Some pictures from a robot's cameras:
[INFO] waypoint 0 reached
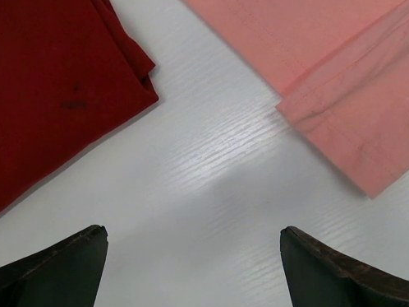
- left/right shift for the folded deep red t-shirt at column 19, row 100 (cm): left by 13.4
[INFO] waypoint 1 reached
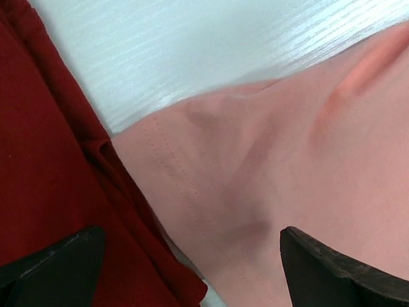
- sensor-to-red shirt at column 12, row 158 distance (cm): 14.3
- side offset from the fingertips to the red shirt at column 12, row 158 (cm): left by 8.0
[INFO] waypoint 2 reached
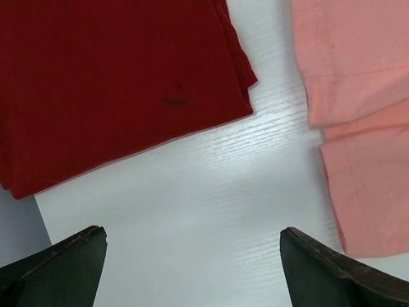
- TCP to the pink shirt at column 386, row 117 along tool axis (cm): 11.1
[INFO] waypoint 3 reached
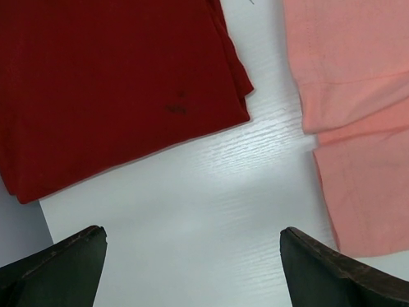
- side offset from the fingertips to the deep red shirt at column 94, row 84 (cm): left by 9.2
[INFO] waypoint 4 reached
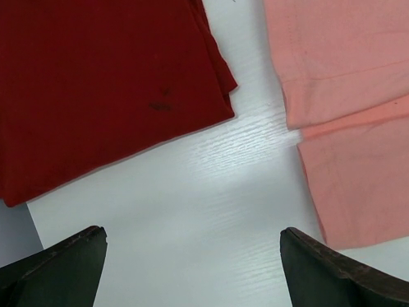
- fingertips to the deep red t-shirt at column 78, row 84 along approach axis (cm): 17.8
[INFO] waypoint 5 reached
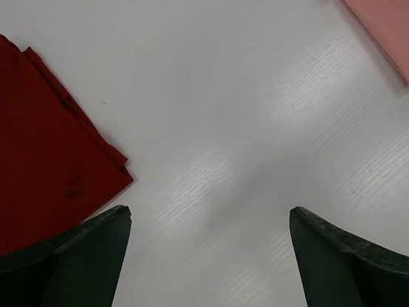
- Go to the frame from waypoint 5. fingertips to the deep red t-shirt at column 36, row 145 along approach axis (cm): 13.8
